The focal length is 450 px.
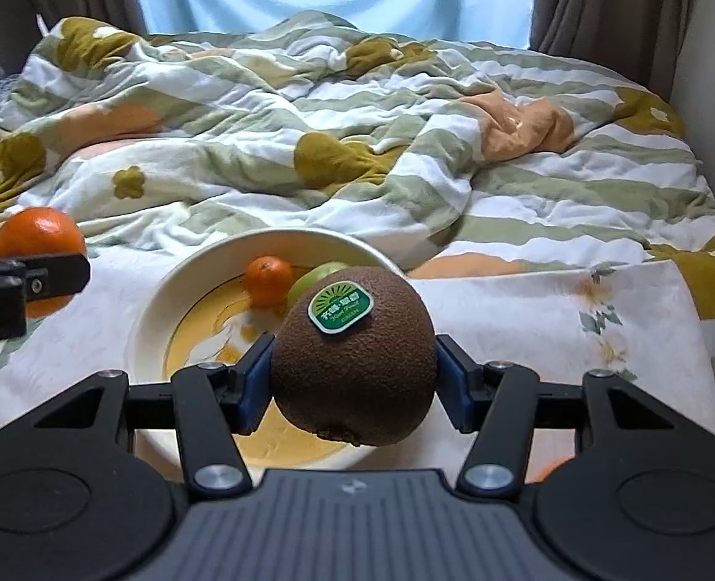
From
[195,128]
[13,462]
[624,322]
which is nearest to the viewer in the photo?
[13,462]

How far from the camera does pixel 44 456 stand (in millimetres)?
55

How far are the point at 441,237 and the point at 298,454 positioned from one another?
421 millimetres

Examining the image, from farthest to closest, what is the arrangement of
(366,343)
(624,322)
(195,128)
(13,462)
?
(195,128), (624,322), (366,343), (13,462)

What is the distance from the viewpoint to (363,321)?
0.117m

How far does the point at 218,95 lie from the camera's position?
81.7 centimetres

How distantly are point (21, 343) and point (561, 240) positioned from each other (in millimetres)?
617

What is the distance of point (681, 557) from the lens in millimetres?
37

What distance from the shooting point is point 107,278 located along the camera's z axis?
0.357 meters

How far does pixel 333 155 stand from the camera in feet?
2.213

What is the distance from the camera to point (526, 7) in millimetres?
1133

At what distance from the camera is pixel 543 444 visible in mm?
251

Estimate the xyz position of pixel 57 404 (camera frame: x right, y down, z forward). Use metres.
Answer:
(-0.058, 0.024, 0.075)

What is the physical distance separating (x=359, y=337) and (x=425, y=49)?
1.043 m

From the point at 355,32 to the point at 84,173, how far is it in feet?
2.466

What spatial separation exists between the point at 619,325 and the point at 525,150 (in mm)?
507

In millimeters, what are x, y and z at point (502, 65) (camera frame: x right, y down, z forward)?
(344, -517, 946)

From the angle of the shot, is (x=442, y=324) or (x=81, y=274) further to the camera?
(x=442, y=324)

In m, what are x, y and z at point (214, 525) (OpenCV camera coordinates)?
(-0.018, 0.030, 0.050)

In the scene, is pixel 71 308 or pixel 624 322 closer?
pixel 624 322

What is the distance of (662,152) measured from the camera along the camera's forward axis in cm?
69.3

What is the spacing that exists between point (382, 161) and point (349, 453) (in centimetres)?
55.2

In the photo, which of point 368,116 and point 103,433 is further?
point 368,116
